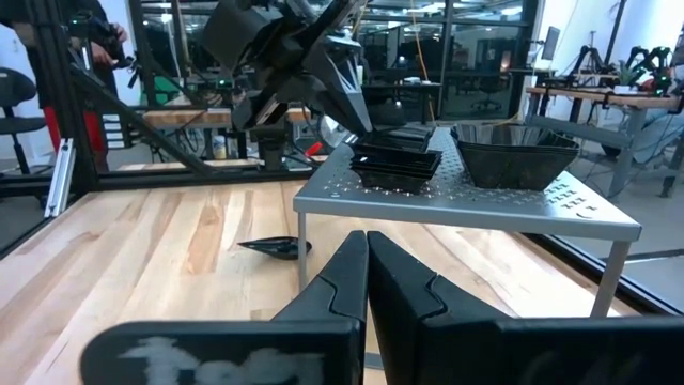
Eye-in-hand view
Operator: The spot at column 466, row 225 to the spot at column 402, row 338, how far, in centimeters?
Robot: 18 cm
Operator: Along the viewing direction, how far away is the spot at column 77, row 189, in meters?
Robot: 0.66 m
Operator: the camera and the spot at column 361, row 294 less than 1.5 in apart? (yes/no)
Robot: no
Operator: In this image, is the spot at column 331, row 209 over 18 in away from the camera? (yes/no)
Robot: no
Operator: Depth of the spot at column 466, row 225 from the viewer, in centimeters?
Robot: 24 cm
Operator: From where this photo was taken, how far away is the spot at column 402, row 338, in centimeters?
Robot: 7 cm
